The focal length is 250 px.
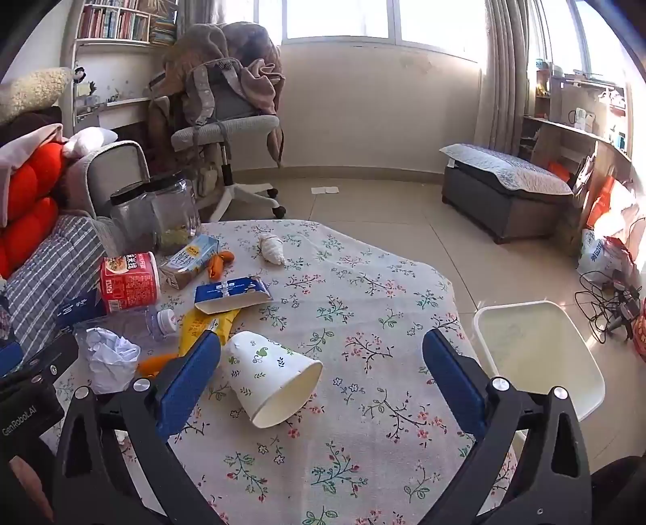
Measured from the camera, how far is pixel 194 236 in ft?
1.54

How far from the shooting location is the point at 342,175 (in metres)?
1.76

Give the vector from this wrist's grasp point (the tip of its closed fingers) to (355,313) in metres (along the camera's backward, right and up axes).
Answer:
(-0.179, 0.040, -0.027)

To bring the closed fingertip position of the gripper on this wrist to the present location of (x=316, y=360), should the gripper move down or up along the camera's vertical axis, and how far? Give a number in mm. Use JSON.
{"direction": "down", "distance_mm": 50}

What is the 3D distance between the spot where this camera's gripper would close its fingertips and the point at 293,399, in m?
0.12

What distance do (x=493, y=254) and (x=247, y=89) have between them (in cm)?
130.6

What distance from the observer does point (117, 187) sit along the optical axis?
0.42 metres

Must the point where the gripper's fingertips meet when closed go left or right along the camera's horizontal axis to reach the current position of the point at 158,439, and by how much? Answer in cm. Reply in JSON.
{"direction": "left", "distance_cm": 4.4}

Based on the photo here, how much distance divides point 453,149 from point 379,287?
4.176 ft

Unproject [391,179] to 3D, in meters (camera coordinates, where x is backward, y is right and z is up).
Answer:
(-1.734, 0.508, 0.624)

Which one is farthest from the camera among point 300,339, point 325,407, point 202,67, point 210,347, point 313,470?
point 202,67

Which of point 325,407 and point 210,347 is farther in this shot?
point 325,407

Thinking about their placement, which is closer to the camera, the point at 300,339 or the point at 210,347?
the point at 210,347

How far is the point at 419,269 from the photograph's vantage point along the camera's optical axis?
15.40 inches

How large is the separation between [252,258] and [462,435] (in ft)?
1.33

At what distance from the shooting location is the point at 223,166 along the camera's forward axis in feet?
3.73

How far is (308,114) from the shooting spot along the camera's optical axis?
5.034 feet

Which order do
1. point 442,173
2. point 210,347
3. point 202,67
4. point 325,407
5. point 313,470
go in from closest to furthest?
point 210,347
point 313,470
point 325,407
point 202,67
point 442,173

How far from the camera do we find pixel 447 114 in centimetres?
140.2

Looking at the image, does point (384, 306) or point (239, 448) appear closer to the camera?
point (239, 448)

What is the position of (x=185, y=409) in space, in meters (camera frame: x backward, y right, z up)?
(-0.068, -0.049, -0.052)

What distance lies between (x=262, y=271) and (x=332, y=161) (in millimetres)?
1548

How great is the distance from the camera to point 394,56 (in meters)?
1.22

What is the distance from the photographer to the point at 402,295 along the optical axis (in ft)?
1.08

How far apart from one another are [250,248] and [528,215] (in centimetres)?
121.4

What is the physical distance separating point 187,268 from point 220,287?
0.10 m

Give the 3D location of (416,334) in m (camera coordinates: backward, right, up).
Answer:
(-0.268, 0.109, -0.083)
